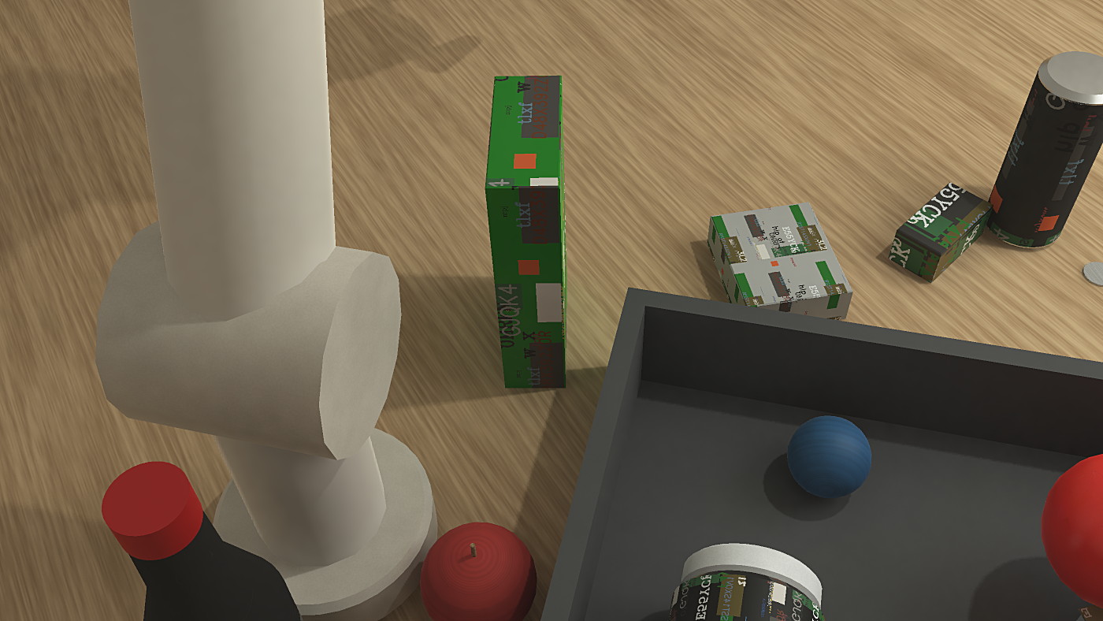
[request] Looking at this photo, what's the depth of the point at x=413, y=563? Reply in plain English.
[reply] I'd say 576 millimeters.
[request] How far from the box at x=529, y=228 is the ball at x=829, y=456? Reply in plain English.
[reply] I get 209 millimeters.
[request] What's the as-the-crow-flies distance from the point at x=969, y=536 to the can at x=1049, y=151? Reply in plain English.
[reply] About 259 millimeters, straight-line.
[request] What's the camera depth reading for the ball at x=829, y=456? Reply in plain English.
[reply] Maybe 592 millimeters.
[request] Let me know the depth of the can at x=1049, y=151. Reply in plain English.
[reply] It's roughly 689 millimeters from the lens.
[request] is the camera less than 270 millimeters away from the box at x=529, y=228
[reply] No
